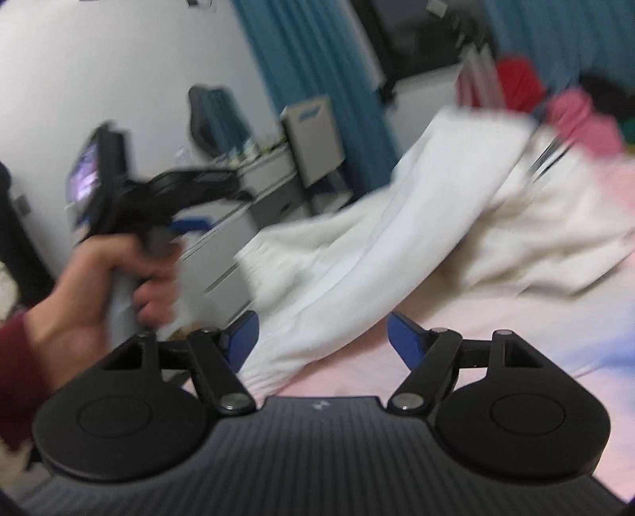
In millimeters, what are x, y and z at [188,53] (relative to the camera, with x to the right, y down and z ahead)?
(-823, -1206, 1390)

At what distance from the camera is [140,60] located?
3.818 ft

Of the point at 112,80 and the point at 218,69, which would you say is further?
the point at 218,69

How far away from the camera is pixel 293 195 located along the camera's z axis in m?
2.049

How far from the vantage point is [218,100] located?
1566 mm

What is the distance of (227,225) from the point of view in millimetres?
1237

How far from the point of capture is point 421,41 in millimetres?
1393

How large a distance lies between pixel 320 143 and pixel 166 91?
0.935m

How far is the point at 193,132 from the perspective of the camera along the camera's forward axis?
4.738 feet

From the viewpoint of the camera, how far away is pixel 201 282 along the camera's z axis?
1.138 meters

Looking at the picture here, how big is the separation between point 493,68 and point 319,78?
3.663ft

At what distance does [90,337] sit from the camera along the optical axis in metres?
0.191

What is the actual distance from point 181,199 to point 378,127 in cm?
166.6

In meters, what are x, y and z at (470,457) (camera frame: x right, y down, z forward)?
(0.027, 0.039, 0.040)

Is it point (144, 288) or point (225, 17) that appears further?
point (225, 17)

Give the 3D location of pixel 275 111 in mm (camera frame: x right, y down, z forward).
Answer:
(-343, -1005, 1972)

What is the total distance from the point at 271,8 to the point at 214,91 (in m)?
0.752

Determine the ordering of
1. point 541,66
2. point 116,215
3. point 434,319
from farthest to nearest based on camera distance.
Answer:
point 541,66 → point 434,319 → point 116,215

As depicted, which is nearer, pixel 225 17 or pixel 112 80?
pixel 112 80

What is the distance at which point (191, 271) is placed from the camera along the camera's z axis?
1.107m

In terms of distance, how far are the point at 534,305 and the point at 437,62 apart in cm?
169.6

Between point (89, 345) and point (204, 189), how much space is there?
18.1 cm

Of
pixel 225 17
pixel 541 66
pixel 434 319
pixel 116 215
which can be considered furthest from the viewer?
pixel 225 17
